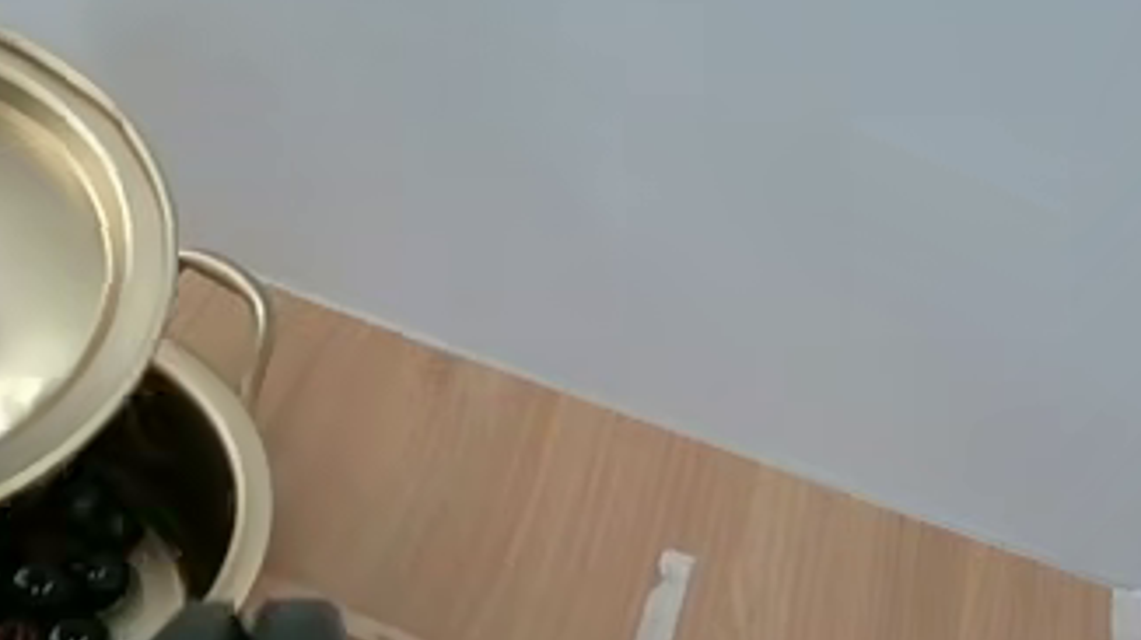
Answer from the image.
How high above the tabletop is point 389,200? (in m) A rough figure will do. Its height is 0.06 metres.
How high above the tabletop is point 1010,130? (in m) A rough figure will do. Its height is 0.17 metres.
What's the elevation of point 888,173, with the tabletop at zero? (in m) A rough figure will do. Its height is 0.15 metres.
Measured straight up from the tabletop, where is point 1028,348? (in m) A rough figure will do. It's 0.10 metres up.
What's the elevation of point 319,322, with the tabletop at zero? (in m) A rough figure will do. Its height is 0.00 metres.
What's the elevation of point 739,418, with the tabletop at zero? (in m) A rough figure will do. Its height is 0.02 metres.
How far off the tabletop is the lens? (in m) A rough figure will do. It's 0.40 metres up.
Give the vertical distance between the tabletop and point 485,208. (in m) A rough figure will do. It's 0.08 metres up.
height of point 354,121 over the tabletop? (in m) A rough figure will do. Its height is 0.10 metres.
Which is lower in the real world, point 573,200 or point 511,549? It's point 511,549.
